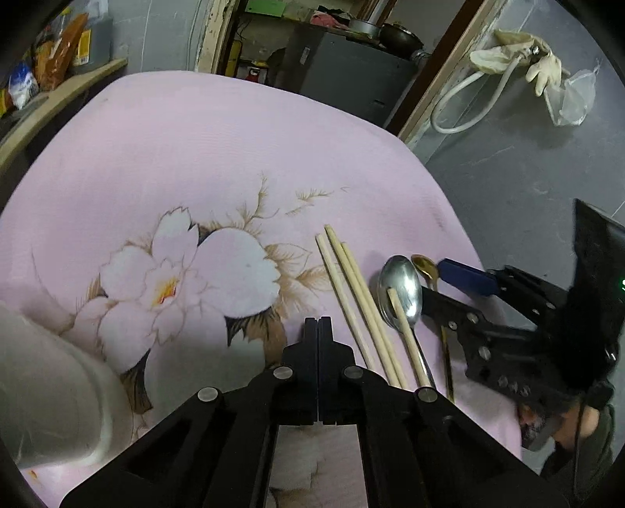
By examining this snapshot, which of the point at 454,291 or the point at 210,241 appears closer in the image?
the point at 210,241

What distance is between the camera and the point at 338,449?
0.300 ft

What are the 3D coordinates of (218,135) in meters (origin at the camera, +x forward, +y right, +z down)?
(0.170, -0.080, -0.108)

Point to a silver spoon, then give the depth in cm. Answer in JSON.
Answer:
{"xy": [402, 287], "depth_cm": 13.8}

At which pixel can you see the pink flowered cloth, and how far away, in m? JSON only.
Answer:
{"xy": [219, 156], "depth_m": 0.158}

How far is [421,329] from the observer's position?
14.4 centimetres

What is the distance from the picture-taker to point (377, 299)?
14.6 centimetres

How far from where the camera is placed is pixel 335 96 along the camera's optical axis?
0.882 m

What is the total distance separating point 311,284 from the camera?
136mm

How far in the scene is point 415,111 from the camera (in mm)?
676

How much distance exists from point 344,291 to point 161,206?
0.124 metres

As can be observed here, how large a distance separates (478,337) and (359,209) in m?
0.127

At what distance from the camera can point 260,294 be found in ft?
0.393

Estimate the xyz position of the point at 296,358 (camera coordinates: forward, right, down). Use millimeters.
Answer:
(89, -7, 37)

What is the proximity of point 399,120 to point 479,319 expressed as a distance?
35.38 inches

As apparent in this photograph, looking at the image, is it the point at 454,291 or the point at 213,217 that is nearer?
the point at 213,217

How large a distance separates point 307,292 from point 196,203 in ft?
0.285

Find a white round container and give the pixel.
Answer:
[47, 391]

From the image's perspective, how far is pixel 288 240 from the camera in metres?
0.144

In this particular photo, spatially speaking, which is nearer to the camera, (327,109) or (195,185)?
(195,185)
